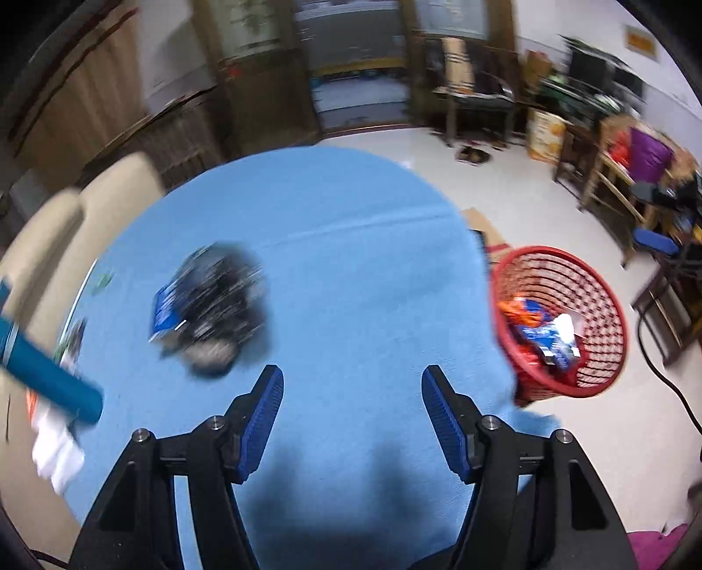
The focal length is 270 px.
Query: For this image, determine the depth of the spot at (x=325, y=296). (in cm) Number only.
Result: 28.5
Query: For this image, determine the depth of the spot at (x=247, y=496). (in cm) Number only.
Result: 17.0
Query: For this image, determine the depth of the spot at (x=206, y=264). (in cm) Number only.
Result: 22.7
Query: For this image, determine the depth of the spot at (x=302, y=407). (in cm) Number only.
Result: 21.5
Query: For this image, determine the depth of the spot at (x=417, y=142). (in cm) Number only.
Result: 193.7
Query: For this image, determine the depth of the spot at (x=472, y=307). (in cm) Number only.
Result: 24.9
